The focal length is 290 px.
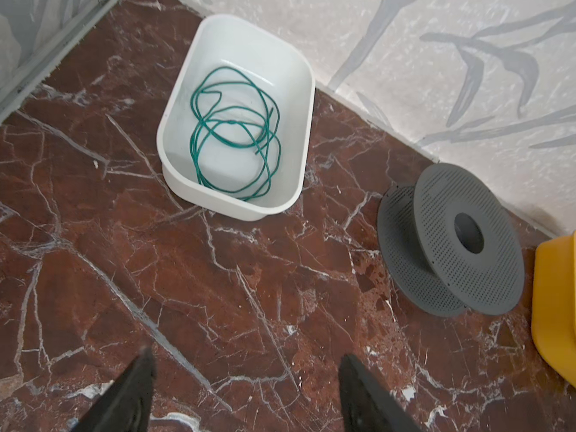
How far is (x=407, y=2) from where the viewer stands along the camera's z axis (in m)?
0.414

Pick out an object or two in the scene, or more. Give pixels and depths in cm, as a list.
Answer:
- white tub (250, 47): 39.4 cm

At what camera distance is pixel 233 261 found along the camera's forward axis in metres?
0.335

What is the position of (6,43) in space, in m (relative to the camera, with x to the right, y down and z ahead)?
(-0.332, -0.190, 0.291)

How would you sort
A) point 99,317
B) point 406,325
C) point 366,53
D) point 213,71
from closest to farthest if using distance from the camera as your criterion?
point 99,317 → point 213,71 → point 406,325 → point 366,53

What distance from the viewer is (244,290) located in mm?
331

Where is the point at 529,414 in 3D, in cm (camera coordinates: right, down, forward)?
(33.9, 26.5, 48.0)

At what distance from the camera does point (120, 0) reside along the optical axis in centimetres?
36.8

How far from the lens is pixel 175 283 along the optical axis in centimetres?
29.7

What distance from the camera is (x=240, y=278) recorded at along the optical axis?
333 mm

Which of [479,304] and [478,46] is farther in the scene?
[478,46]

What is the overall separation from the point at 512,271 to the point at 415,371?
0.192m

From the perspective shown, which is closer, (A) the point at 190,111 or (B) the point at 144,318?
(B) the point at 144,318

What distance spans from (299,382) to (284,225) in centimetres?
16.9

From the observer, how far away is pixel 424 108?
1.774 ft

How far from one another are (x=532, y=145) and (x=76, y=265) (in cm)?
70.9

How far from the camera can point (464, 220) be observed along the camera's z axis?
46.1 centimetres

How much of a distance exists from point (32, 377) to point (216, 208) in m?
0.215
